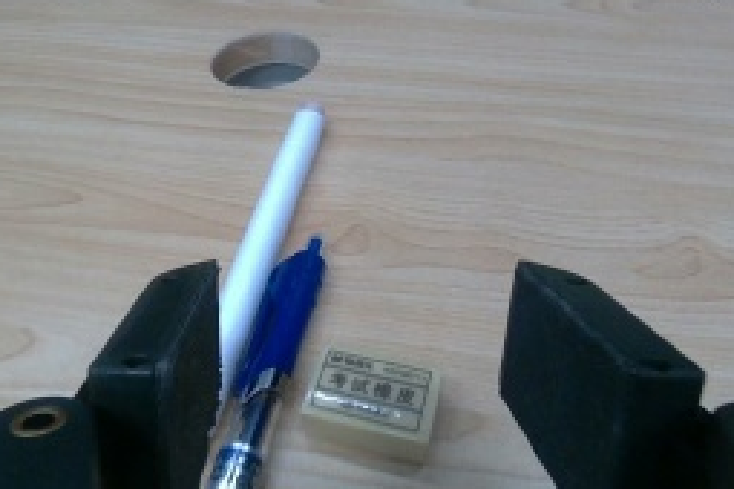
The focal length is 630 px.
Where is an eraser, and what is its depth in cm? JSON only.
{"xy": [372, 407], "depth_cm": 15.4}
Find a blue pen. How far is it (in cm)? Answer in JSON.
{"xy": [248, 444], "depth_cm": 15.3}
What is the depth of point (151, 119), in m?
0.27
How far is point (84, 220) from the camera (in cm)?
22.7
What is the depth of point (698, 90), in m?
0.24
